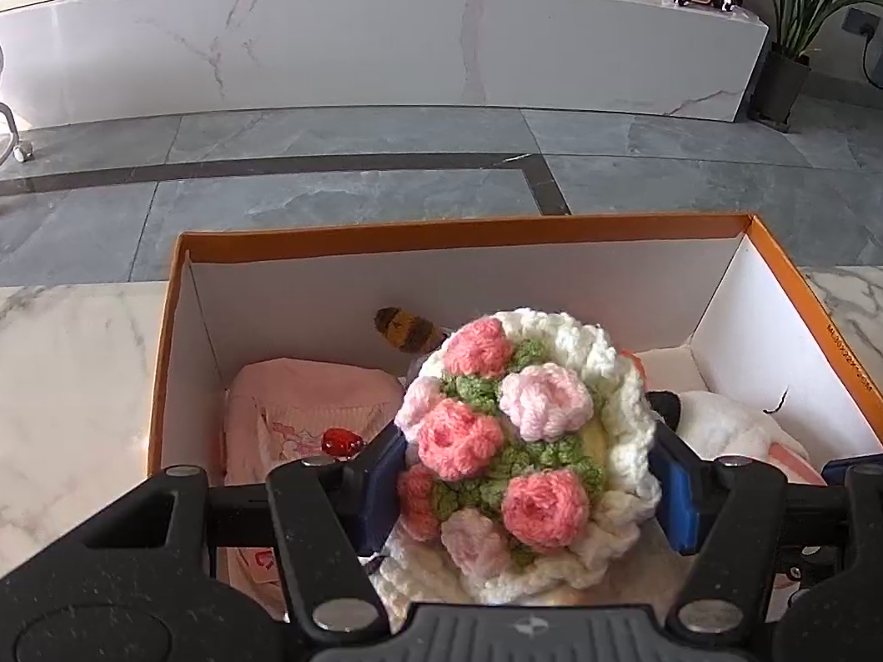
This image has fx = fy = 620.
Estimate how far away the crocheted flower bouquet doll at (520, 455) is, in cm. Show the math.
Physical span ≈ 4.9 cm
Opposite edges: (405, 471), (652, 437)
Span in the image = √((652 − 405)² + (471 − 437)²) = 249 px
Distance from the camera = focal length × physical span ÷ span in the image = 620 × 4.9 ÷ 249 = 12.2 cm
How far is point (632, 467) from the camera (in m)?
0.117
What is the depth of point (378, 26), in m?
1.202
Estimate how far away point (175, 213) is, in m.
0.978
